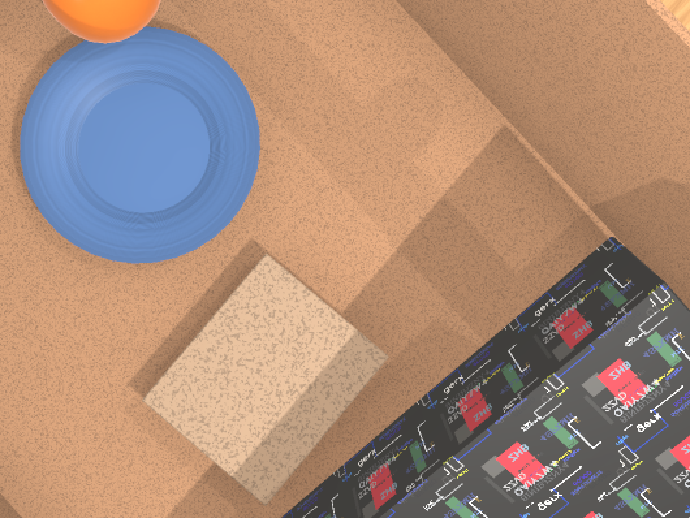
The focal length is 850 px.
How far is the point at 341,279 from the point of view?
535 millimetres

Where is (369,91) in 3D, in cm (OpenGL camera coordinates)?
(1.5, 10.7, -54.2)

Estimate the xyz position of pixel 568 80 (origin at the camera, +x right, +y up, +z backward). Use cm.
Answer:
(11.3, 9.1, -43.3)

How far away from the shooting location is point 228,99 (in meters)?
0.524

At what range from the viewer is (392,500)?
0.384 metres

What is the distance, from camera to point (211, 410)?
1.639 feet

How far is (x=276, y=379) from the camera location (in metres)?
0.502

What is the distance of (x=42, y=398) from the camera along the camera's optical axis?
0.522m

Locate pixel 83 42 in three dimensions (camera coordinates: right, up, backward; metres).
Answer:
(-0.161, 0.134, -0.518)

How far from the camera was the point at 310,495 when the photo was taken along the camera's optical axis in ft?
1.425

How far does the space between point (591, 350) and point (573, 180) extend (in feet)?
0.637

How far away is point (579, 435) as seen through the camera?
37.9 centimetres

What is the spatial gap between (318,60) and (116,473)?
0.945 ft

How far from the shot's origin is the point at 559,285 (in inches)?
15.88
